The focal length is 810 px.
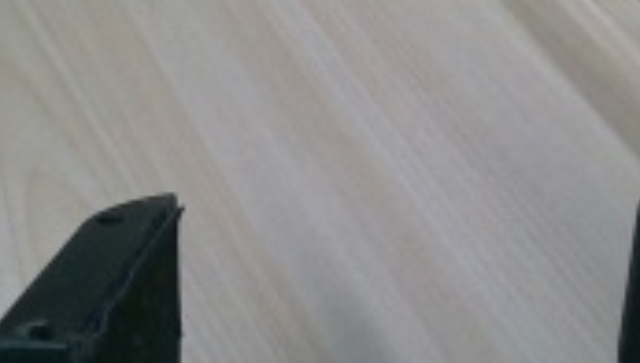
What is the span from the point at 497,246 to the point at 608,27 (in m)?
0.07

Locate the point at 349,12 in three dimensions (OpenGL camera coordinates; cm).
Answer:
(0.8, 4.3, -20.9)

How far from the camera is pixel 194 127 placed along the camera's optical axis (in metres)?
0.19

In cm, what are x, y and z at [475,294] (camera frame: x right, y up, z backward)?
(3.2, -2.3, -16.4)

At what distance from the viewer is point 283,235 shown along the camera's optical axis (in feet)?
0.58

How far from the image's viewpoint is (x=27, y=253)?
0.589 feet

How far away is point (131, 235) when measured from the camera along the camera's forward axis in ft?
0.28

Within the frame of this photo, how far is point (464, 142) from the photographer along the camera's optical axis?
184mm

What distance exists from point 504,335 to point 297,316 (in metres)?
0.04

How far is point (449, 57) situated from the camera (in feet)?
0.65

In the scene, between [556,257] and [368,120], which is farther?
[368,120]

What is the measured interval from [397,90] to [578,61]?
0.04 meters

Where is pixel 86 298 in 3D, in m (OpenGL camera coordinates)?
(-0.021, -0.011, -0.074)

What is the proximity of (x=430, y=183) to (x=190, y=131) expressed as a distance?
0.06 m

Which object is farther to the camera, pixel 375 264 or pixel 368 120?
pixel 368 120

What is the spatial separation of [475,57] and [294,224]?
0.06 metres

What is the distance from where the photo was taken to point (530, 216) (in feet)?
0.57

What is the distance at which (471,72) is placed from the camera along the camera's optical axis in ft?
0.64

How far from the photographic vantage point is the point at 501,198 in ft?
0.58
